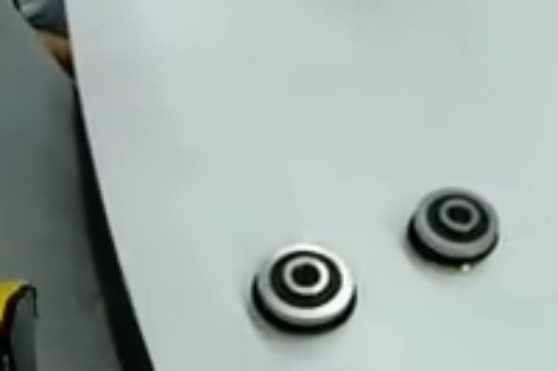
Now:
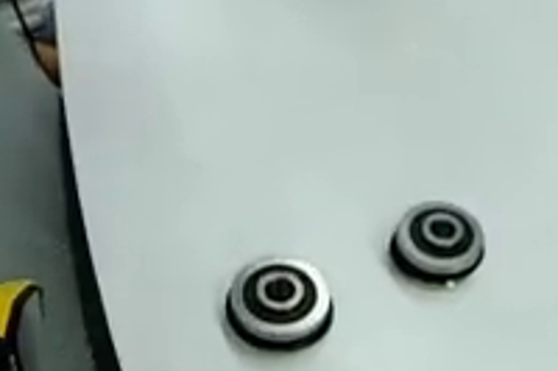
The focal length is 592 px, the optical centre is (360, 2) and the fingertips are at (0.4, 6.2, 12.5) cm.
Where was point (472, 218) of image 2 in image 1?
[488, 204]
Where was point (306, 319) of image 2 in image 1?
[331, 304]
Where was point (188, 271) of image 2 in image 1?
[212, 258]
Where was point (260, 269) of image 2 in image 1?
[286, 254]
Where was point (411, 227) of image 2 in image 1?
[428, 212]
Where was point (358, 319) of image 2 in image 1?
[379, 304]
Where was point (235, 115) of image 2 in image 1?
[248, 103]
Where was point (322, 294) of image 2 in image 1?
[346, 279]
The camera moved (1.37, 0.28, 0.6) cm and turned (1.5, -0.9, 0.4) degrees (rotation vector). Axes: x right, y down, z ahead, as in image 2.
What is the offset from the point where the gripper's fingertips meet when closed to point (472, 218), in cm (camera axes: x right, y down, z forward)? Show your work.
Match in image 1: (488, 204)
Lens distortion: large, but it has little effect on this depth
With the camera's turn undone = (488, 204) rotated by (-1.5, 0.9, -0.4) degrees = (500, 221)
Shift in x = 500 − 472 = 28 px
Pixels from centre = 500 − 360 = 140 px
Depth = (focal length × move right − pixels from centre × move ahead) / shift = (592 × 1.37 − 140 × 0.6) / 28 = (811.04 − 84) / 28 = 727.04 / 28 = 26.0 cm
Right of the camera ≈ 5.2 cm
Down from the camera ≈ 10.1 cm
Offset = (right, down, depth) − fingertips = (5.2, 10.1, 26.0) − (0.4, 6.2, 12.5) = (4.8, 3.9, 13.5) cm
Is that point where the fingertips would close? no
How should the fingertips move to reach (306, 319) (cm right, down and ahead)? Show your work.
Match in image 1: (331, 304)
Lens distortion: too large to triangulate
Depth by eye ≈ 21.4 cm
Right of the camera ≈ -2.2 cm
Down from the camera ≈ 12.8 cm
Offset = (right, down, depth) − fingertips = (-2.2, 12.8, 21.4) − (0.4, 6.2, 12.5) = (-2.6, 6.6, 8.9) cm
Is that point where the fingertips would close? no
